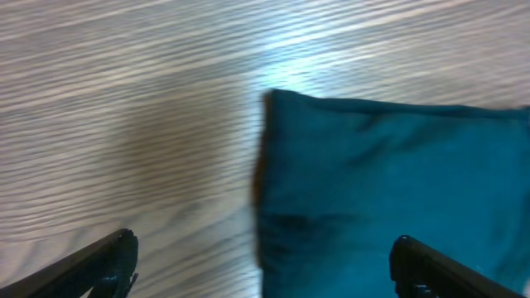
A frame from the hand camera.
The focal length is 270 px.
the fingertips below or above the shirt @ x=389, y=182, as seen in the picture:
below
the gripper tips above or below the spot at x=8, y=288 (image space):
above
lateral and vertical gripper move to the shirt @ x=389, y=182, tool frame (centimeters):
right 9.0, down 3.5
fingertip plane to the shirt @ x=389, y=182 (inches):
3.7
